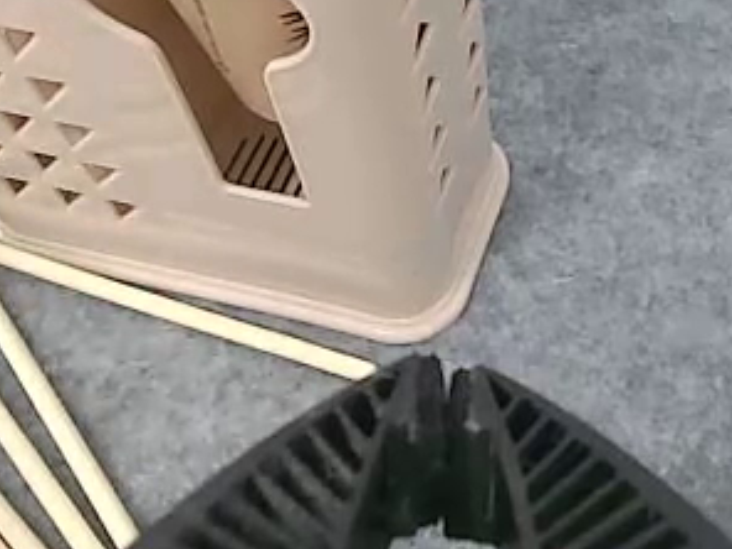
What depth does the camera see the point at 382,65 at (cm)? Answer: ~21.5 centimetres
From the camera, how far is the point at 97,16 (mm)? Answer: ~222 millimetres
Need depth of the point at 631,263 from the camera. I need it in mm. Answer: ~298 millimetres
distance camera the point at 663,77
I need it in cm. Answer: ~33.1 centimetres
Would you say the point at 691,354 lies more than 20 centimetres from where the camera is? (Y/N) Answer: Y
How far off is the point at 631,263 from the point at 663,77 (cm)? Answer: ~6.9 centimetres
